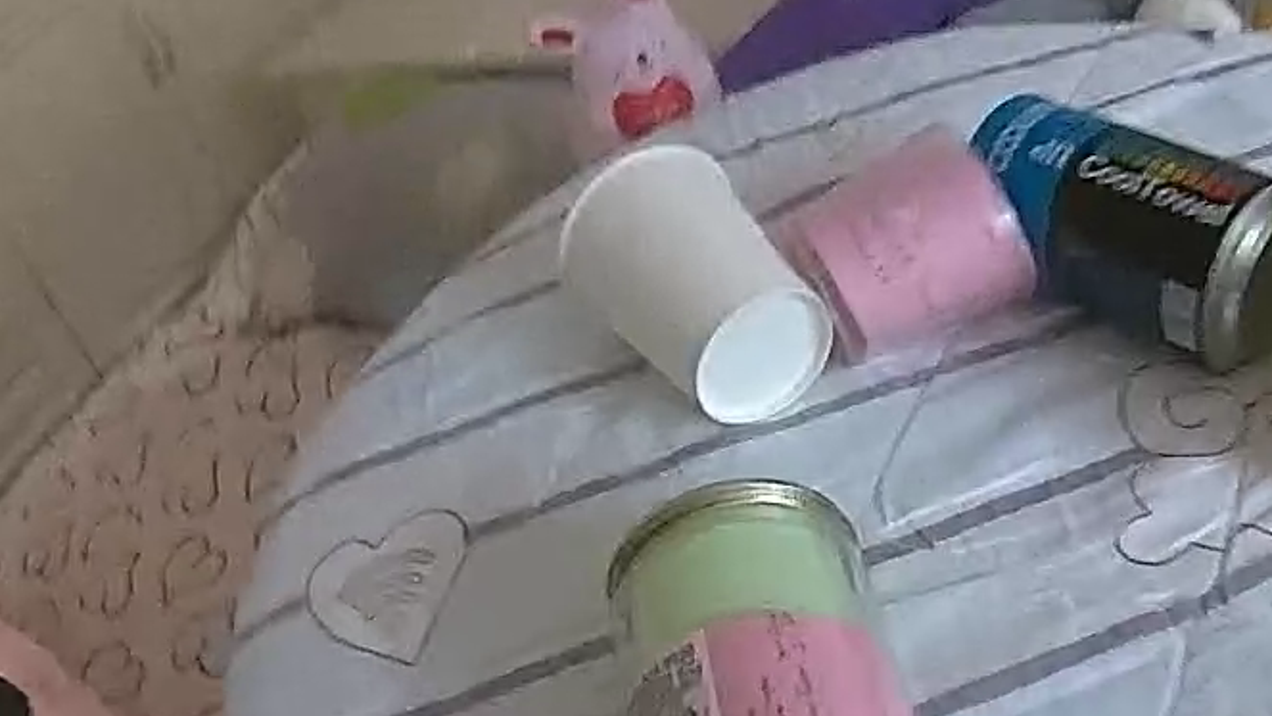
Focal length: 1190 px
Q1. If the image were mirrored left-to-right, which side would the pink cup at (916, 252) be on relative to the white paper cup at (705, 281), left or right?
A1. Left.

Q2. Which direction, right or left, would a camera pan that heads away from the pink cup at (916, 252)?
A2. Left.

